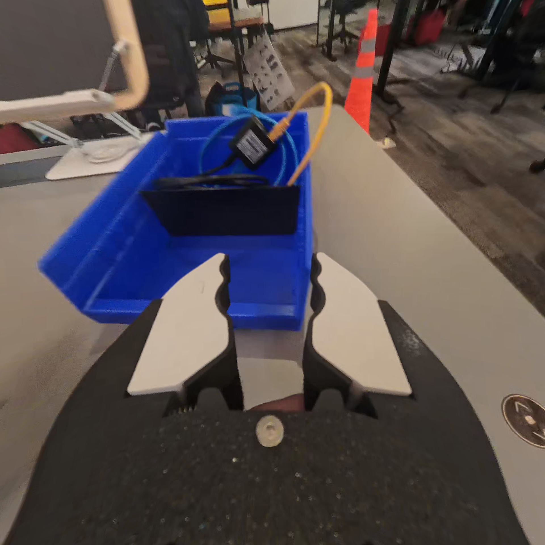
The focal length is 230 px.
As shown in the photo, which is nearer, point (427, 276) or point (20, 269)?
point (427, 276)

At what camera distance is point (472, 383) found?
0.632 ft

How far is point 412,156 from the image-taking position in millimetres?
1628

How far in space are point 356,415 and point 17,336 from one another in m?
0.372

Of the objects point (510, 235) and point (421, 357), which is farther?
point (510, 235)

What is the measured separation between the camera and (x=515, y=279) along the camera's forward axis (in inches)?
38.56

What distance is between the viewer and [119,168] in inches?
18.57

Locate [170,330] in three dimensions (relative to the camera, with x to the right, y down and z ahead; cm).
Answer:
(-3.5, 2.0, 7.7)

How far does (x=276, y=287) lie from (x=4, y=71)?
0.519 meters

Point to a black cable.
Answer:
(212, 180)

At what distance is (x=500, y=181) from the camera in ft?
4.501

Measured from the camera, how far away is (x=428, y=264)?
0.270 meters

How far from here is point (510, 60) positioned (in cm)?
206.6

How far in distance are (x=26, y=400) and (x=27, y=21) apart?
50.5cm

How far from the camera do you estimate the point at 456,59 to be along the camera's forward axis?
276.6 cm

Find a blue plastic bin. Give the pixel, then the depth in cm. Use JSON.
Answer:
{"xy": [118, 236], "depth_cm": 24.8}

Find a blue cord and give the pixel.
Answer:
(295, 152)

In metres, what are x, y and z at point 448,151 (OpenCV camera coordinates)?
(1.247, -0.861, 1.622)

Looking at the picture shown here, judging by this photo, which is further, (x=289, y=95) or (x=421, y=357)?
(x=289, y=95)

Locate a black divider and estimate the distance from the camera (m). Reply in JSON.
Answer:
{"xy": [224, 209], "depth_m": 0.283}

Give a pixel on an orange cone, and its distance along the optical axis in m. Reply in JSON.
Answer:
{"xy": [364, 67], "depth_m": 1.413}

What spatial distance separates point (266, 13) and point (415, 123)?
12.220 feet

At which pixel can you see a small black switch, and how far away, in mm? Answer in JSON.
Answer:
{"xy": [253, 144], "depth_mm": 316}
